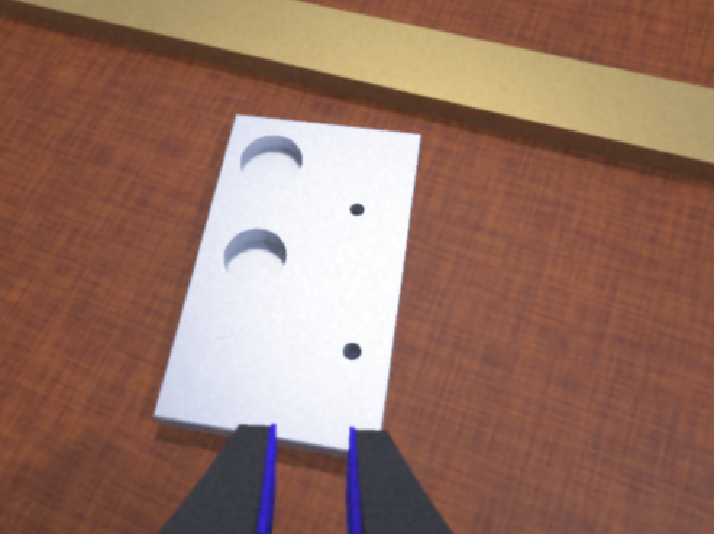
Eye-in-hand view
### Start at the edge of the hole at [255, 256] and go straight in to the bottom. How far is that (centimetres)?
approximately 0.8 cm

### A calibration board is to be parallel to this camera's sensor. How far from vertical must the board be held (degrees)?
approximately 65 degrees

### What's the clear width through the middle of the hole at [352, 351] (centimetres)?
approximately 0.5 cm

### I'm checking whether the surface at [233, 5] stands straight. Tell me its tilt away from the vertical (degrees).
approximately 90 degrees

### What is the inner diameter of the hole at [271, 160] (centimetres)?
approximately 1.9 cm

